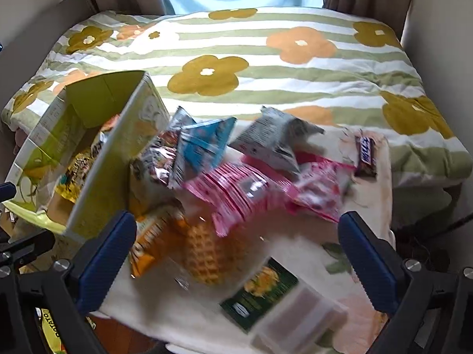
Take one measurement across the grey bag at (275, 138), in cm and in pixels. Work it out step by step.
Physical span ≈ 8.3 cm
Edges: (264, 162), (289, 113)
Span in the image = √((289 - 264)² + (162 - 113)²) = 55 px
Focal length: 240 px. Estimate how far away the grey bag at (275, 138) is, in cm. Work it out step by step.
Distance = focal length × physical span / span in the image = 240 × 8.3 / 55 = 36.2 cm
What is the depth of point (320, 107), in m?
0.616
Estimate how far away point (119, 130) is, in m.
0.310
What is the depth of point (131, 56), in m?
1.045
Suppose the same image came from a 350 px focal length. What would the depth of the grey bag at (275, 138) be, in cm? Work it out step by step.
Distance = focal length × physical span / span in the image = 350 × 8.3 / 55 = 52.8 cm
